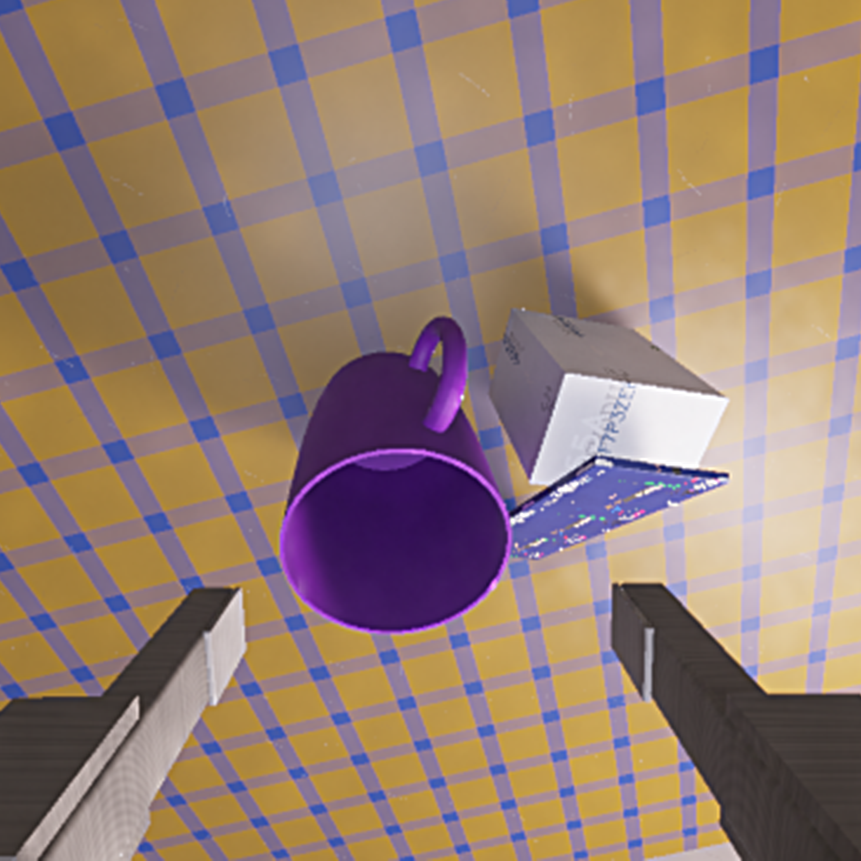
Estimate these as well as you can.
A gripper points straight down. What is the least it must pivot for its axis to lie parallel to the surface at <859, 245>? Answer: 90 deg
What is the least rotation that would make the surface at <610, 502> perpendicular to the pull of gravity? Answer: 40 deg
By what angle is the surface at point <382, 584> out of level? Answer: 89 deg
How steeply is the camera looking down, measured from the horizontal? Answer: 61 deg
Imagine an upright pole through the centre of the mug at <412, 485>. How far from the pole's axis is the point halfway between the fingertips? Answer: 1.2 inches
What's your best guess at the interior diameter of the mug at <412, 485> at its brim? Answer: 3.4 inches
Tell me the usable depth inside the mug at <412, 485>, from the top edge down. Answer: 4.6 inches
